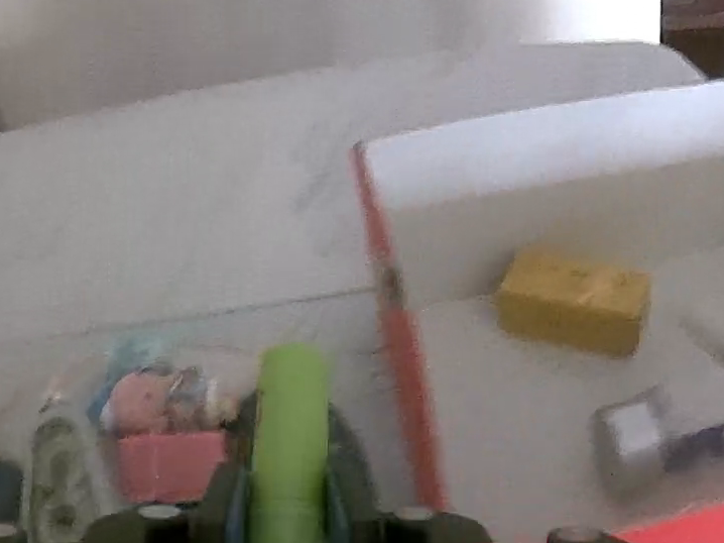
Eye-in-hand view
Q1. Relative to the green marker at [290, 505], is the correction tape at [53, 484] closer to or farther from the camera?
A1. Farther.

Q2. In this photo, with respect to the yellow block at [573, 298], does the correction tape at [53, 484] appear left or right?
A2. Left.

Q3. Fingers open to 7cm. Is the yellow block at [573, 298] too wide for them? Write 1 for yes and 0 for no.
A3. 0

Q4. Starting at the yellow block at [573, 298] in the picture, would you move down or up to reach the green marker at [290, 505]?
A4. Down.

